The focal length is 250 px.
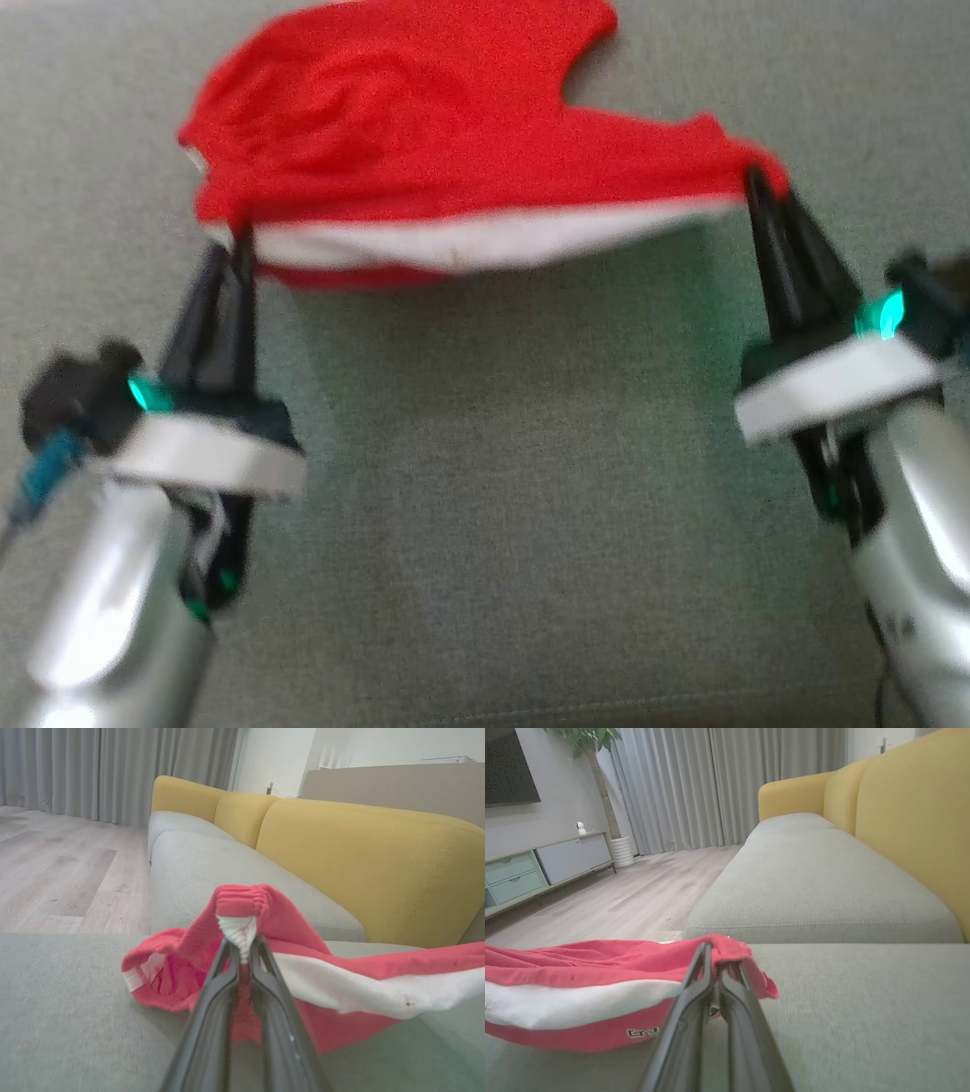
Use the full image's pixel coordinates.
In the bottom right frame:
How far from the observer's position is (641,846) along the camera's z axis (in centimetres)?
406.9

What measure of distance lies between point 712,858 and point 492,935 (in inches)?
85.75

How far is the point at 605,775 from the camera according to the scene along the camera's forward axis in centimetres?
346.5

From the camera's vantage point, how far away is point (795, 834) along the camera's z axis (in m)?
1.270

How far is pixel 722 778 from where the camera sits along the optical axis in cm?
345.4

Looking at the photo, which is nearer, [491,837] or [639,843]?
[491,837]

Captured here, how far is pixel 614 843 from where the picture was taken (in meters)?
3.107

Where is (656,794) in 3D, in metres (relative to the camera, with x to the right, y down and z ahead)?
(-1.039, -1.682, 3.704)

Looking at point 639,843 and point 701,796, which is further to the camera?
point 639,843

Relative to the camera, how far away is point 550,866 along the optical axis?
214.2 cm

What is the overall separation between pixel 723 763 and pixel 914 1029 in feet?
12.356

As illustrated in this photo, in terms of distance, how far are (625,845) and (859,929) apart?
10.974 ft

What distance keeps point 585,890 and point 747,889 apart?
2362 millimetres

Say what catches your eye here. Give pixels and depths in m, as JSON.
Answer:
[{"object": "garment", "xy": [541, 990], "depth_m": 0.138}, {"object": "TV cabinet", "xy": [490, 875], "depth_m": 1.675}]

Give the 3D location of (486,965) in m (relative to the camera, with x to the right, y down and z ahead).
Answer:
(-0.171, 0.039, 0.160)

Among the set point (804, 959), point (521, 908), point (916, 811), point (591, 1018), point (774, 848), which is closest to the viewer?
point (591, 1018)

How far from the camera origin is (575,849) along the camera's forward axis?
7.910ft

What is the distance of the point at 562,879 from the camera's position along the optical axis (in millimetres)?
2251
